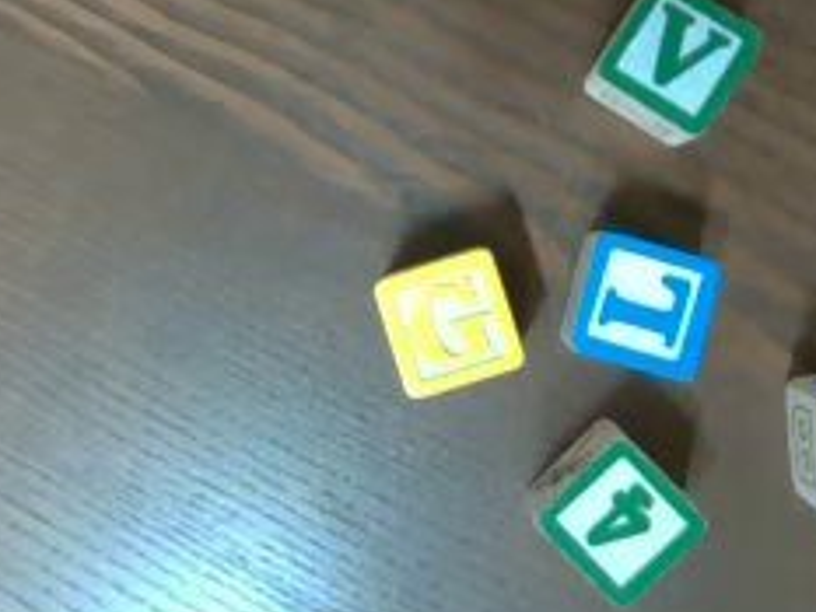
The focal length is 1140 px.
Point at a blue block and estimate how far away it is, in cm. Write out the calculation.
Location: (642, 299)
Opposite edges: (576, 289), (708, 323)
Span in pixels = sqrt((708 - 576)^2 + (323 - 289)^2) = 136 px
True span ≈ 3.2 cm
Depth = focal length * true span / span in pixels = 1140 * 3.2 / 136 = 26.8 cm
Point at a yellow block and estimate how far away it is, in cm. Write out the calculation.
Location: (443, 299)
Opposite edges: (388, 341), (509, 304)
Span in pixels = sqrt((509 - 388)^2 + (341 - 304)^2) = 127 px
True span ≈ 3.0 cm
Depth = focal length * true span / span in pixels = 1140 * 3.0 / 127 = 26.9 cm
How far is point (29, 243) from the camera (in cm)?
31.7
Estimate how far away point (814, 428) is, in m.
0.27
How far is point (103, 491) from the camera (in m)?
0.31
